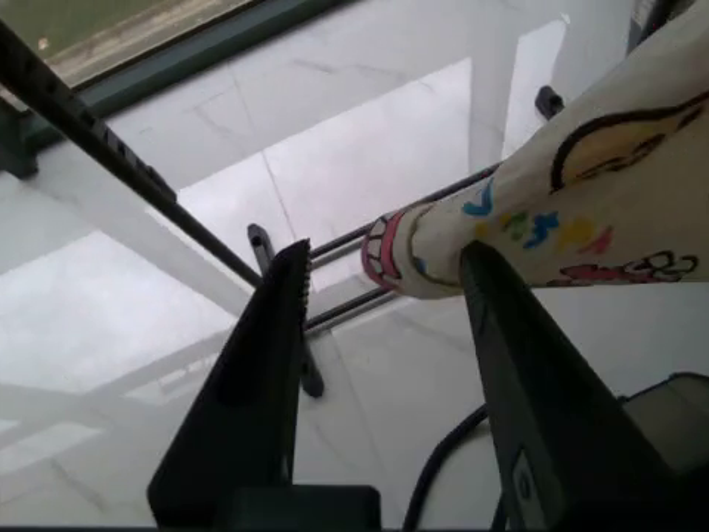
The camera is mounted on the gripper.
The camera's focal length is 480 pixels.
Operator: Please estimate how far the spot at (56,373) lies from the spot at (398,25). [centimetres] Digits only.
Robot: 120.9
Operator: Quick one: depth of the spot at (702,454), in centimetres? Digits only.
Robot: 60.5
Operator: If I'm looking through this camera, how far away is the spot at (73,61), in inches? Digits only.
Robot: 49.3
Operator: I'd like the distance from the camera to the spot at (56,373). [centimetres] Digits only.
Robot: 108.9
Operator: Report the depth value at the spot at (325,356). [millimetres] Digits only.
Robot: 1000
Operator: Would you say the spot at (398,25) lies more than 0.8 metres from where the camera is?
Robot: yes
